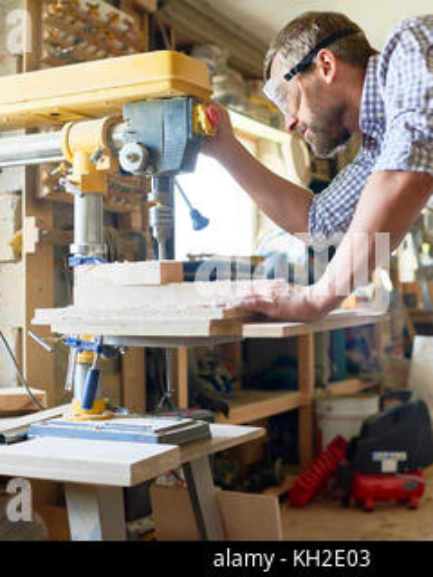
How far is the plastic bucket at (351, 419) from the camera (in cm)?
342.2
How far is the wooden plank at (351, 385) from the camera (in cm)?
372.1
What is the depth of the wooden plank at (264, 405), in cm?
300.8
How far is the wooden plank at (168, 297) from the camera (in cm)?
120.5
